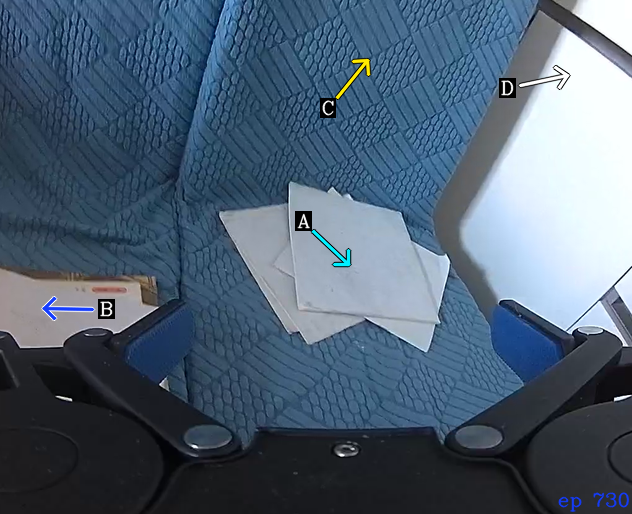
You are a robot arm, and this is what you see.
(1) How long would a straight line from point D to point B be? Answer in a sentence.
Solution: The vector from point D to point B has a length of 677 millimetres.
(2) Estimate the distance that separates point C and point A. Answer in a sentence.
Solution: Between point C and point A, the distance is 238 millimetres.
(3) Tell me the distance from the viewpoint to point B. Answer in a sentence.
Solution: The camera is separated from point B by 323 millimetres.
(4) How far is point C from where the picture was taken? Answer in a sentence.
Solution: From the lens, point C is about 481 millimetres away.
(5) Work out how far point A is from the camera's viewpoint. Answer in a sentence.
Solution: In this image, the depth of point A is roughly 550 millimetres.
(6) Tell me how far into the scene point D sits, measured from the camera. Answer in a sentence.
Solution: The estimated depth of point D from the camera is 545 millimetres.
